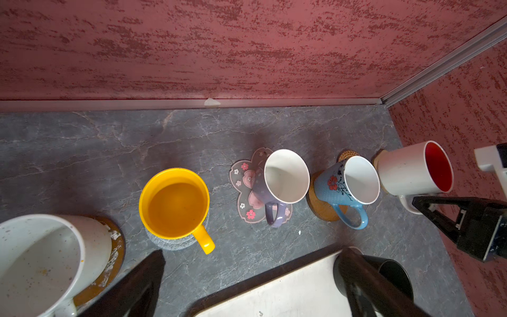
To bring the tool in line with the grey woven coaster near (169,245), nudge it left.
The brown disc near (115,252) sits twenty-seven centimetres from the gripper's fingertips.
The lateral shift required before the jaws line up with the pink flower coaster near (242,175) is two centimetres to the left.
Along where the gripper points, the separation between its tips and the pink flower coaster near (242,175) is twenty-five centimetres.
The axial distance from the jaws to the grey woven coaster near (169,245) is fourteen centimetres.
